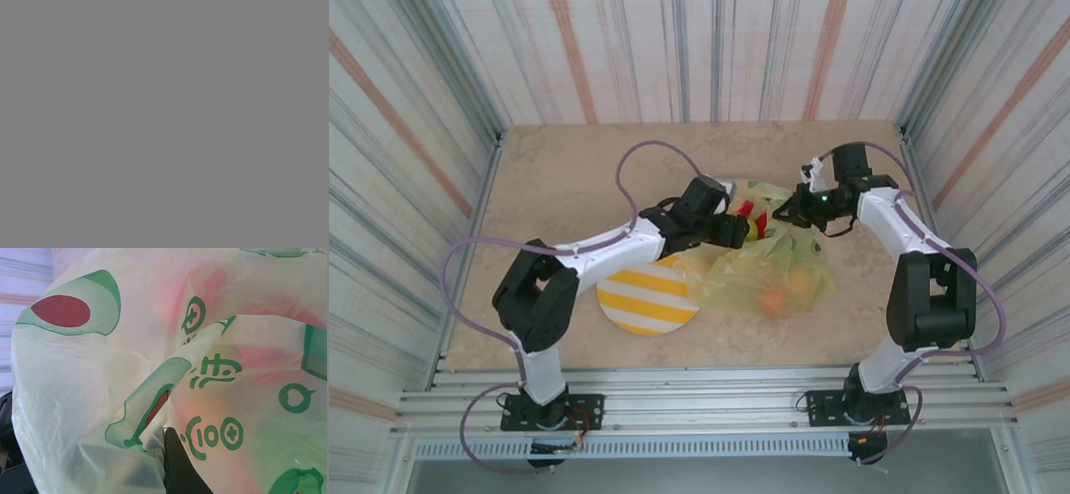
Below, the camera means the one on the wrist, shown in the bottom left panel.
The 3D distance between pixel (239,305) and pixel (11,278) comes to 72.9 cm.
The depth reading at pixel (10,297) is 63.1 cm.
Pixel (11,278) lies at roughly 62.6 cm from the camera.
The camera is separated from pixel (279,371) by 18.2 cm.
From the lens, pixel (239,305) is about 20.2 cm away.
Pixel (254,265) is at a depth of 18.5 cm.
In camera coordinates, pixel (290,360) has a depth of 17.4 cm.
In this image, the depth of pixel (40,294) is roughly 67.6 cm.
